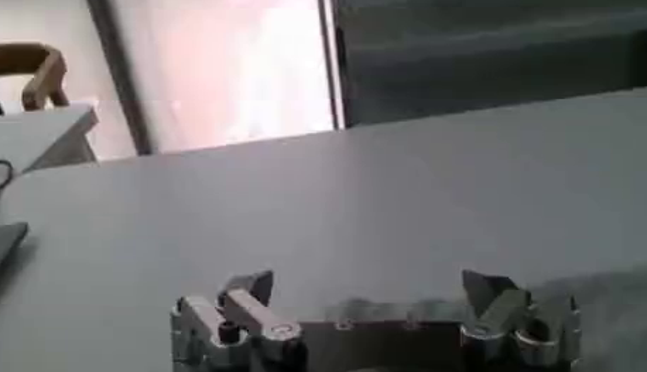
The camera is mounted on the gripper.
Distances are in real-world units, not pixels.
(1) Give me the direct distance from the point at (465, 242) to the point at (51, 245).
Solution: about 295 mm
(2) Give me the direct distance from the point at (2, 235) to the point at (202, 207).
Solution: about 139 mm
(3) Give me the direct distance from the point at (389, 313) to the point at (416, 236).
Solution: about 68 mm
